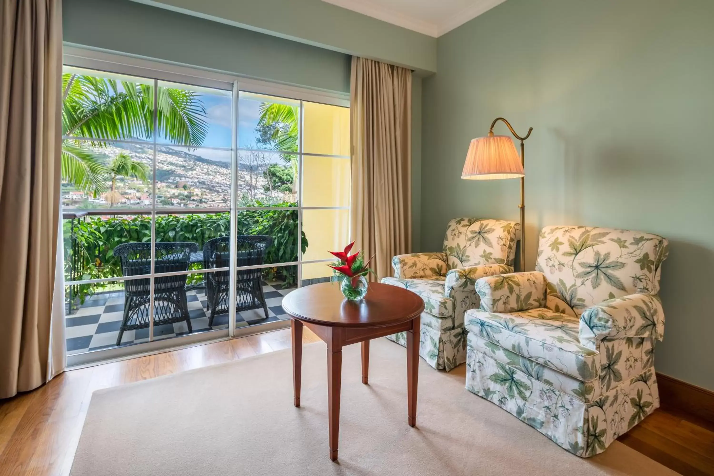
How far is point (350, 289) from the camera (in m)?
1.876
